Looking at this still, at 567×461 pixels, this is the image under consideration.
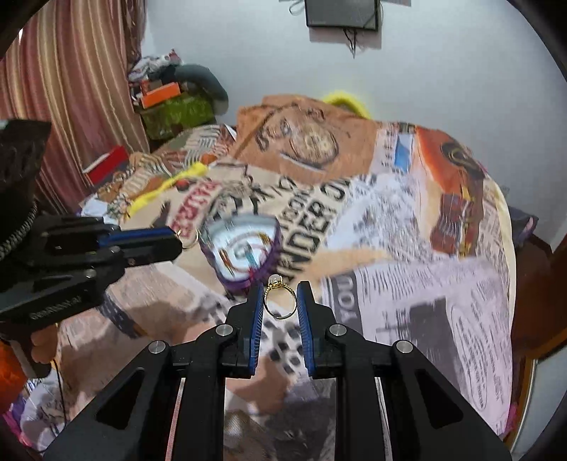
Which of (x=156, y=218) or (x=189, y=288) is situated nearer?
(x=189, y=288)

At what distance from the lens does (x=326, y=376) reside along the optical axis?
2.65 inches

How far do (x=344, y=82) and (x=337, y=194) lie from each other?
1.121m

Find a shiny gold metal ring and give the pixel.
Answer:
(279, 298)

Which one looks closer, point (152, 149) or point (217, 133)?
point (217, 133)

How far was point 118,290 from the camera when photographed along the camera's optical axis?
0.236 m

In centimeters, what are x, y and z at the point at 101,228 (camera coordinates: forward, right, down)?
(12.2, -12.8, -0.4)

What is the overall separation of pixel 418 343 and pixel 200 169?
1.945ft

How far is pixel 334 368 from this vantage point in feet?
0.216

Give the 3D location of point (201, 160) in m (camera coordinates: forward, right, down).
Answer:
(0.875, -0.327, -0.322)

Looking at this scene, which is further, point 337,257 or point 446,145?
point 446,145

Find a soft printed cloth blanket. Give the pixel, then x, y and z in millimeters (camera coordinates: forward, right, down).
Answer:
(407,255), at (225, 155, 25)

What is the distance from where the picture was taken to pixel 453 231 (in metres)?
0.296

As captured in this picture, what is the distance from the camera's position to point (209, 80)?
1.235 metres

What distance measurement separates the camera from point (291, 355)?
0.157 meters

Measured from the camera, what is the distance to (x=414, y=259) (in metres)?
0.225

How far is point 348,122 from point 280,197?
17.71 inches

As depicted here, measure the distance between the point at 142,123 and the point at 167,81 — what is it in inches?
19.16

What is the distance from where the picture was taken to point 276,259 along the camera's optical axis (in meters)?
0.257
